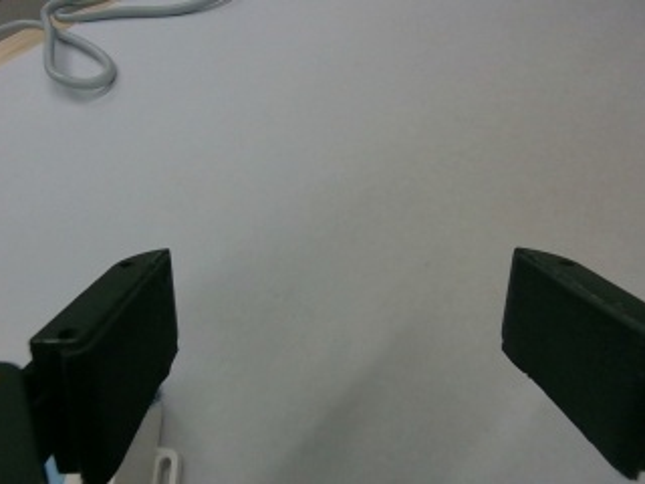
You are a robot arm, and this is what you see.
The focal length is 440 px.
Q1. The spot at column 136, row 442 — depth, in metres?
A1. 0.136 metres

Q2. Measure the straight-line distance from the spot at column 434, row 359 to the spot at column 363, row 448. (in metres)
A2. 0.041 metres

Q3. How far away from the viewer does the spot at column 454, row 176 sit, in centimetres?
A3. 21.6 centimetres

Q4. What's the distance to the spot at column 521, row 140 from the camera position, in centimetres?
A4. 22.5 centimetres

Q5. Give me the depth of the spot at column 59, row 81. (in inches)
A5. 11.7 inches

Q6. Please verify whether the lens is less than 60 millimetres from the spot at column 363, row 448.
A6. No

